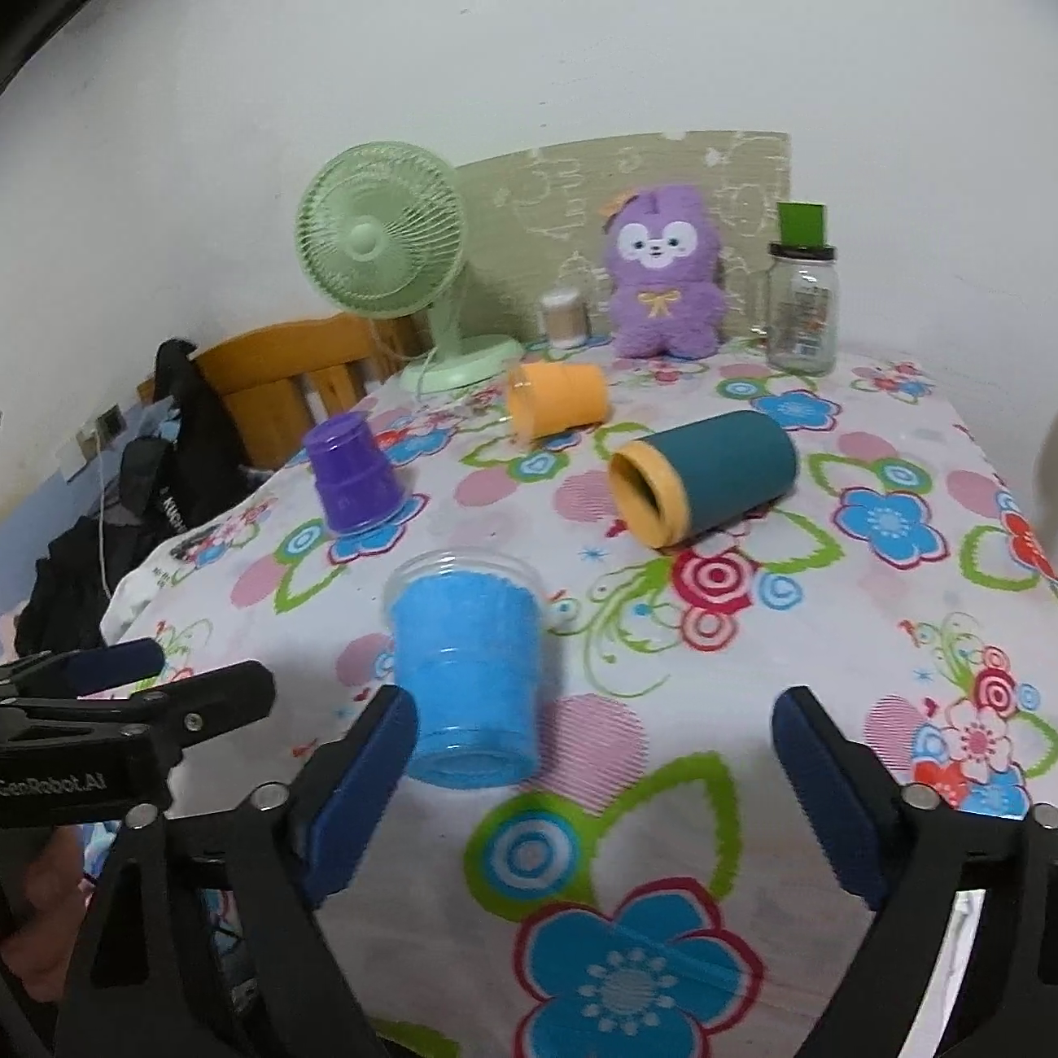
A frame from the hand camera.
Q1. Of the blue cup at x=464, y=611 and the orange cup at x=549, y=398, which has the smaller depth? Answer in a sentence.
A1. In the depth comparison of the blue cup at x=464, y=611 and the orange cup at x=549, y=398, the closer one is the blue cup.

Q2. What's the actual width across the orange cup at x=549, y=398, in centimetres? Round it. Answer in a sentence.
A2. In reality, the orange cup at x=549, y=398 is 6 cm wide.

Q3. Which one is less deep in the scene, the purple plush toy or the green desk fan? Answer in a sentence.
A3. Looking at the purple plush toy and the green desk fan, what sits nearer the lens is the green desk fan.

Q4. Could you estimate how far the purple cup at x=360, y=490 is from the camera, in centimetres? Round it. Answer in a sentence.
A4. Measured from the camera, the purple cup at x=360, y=490 is 34 cm away.

